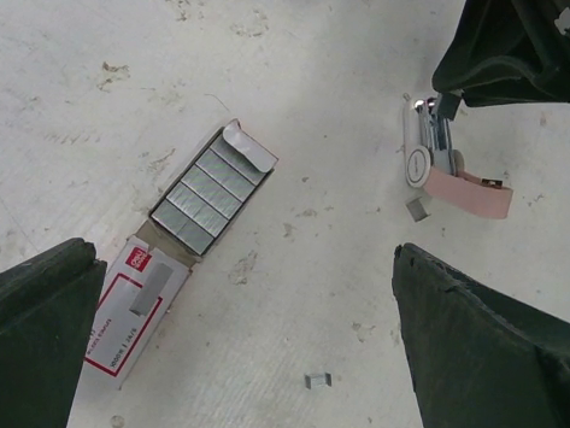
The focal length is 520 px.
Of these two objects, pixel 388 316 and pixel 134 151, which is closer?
pixel 134 151

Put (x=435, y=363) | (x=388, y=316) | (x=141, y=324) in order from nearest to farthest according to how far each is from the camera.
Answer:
1. (x=435, y=363)
2. (x=141, y=324)
3. (x=388, y=316)

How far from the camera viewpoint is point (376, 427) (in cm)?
30.1

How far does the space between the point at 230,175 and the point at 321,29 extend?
120 mm

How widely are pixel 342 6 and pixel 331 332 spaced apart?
0.21 metres

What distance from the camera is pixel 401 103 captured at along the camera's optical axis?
0.35 m

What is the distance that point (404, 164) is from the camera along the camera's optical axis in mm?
338

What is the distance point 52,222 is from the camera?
26.9 cm

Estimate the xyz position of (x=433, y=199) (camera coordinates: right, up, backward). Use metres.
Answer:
(0.095, 0.010, -0.339)

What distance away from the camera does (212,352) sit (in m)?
0.28

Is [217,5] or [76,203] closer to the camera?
[76,203]

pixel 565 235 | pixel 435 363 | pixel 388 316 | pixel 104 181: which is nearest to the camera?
pixel 435 363

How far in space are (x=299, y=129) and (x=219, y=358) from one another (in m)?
0.14

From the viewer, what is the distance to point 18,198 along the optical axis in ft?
0.87

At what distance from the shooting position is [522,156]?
366 mm

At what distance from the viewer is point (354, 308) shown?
0.31 meters

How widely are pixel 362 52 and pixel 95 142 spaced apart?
18.0 centimetres

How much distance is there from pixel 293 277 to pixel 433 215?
0.10 metres

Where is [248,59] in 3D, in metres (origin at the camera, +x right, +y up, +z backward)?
(-0.023, 0.096, -0.319)

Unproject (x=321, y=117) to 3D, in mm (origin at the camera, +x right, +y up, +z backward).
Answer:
(22, 61, -326)

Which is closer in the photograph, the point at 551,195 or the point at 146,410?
the point at 146,410

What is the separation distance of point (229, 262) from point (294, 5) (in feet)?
0.56

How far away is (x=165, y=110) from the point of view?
298 millimetres
